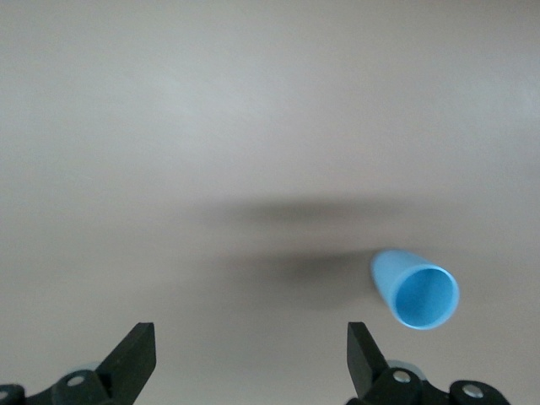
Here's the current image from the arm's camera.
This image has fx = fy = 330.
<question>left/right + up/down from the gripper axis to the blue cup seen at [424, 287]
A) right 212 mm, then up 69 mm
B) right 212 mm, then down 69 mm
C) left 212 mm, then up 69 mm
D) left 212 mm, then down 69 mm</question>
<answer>B) right 212 mm, then down 69 mm</answer>
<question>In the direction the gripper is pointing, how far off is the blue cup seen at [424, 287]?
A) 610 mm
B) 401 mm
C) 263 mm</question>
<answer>C) 263 mm</answer>
